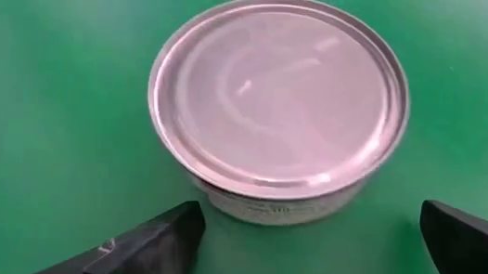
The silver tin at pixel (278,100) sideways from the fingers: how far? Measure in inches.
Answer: Left 0.5 in
